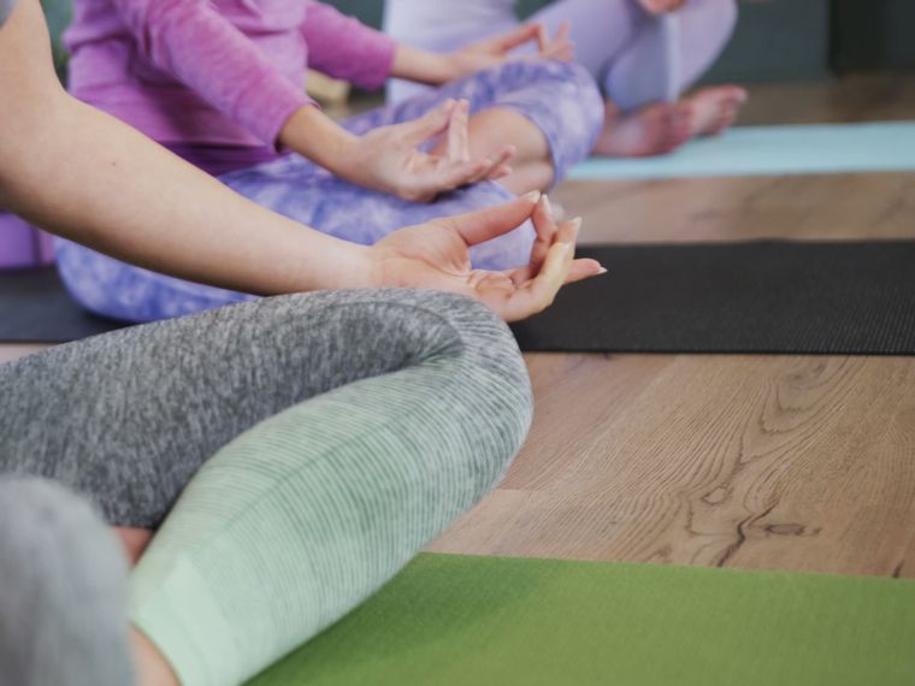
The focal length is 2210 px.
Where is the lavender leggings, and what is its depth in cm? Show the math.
Position in the image: (361, 206)
Edges: (76, 299), (600, 100)
Size in pixels = sqrt((600 - 76)^2 + (299 - 100)^2) = 561 px
Real size ≈ 58.0 cm
Depth = focal length * real size / size in pixels = 2210 * 58.0 / 561 = 228.5 cm
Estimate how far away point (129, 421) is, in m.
1.487
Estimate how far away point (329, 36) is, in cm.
254.6
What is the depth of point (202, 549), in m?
1.399
